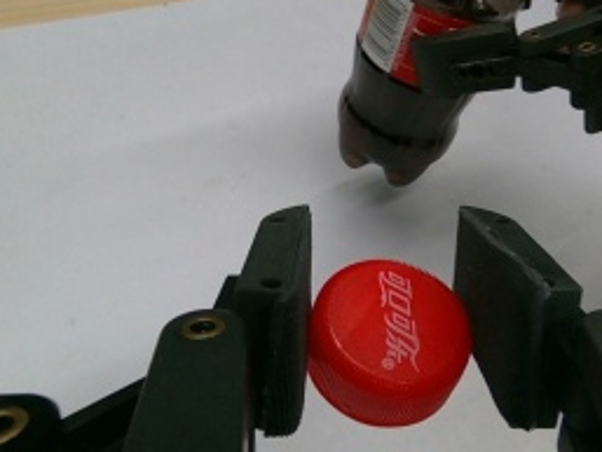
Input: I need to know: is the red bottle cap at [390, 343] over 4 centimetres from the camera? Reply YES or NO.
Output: YES
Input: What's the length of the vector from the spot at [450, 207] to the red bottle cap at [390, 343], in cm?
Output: It comes to 23.8 centimetres.
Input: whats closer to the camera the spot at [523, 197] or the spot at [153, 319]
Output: The spot at [153, 319] sits closer.
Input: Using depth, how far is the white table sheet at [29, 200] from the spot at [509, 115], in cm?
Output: Roughly 32.4 centimetres in a straight line.
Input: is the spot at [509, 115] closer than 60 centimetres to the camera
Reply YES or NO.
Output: YES
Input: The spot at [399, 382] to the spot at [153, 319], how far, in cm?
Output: Looks like 17.5 centimetres.
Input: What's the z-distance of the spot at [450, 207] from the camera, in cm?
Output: Close to 30.8 centimetres.
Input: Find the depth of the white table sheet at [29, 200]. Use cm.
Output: 26.7 centimetres from the camera.
